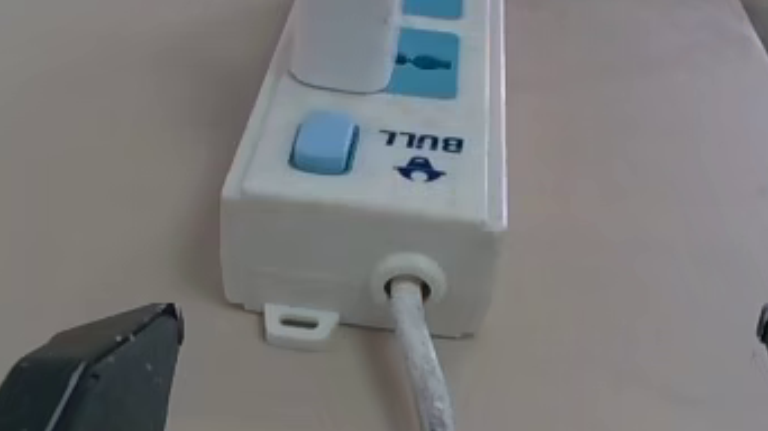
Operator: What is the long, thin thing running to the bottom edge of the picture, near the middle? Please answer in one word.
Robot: Cable
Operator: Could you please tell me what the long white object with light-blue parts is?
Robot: It is a power strip.
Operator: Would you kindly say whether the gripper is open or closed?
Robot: It is open.
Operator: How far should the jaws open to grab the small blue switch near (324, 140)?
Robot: 0.5 inches.
